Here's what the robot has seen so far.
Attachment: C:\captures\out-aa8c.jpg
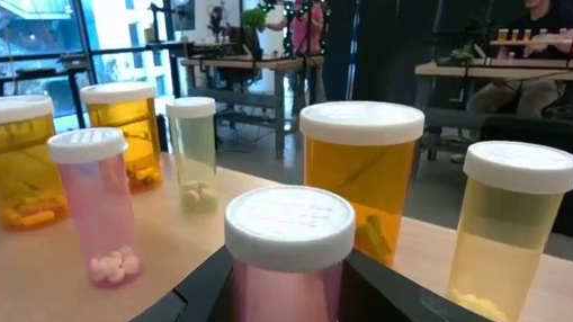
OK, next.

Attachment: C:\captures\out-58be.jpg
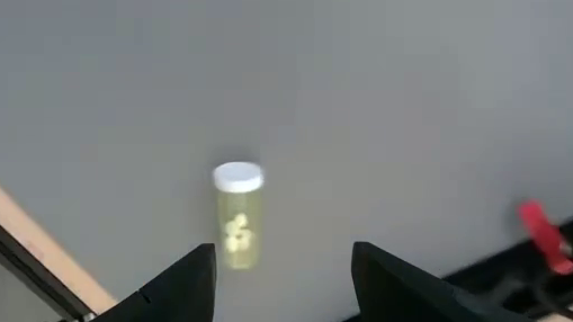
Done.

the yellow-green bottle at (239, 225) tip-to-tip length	67 mm.
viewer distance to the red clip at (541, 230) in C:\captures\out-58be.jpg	236 mm.
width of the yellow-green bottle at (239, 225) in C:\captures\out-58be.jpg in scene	26 mm.
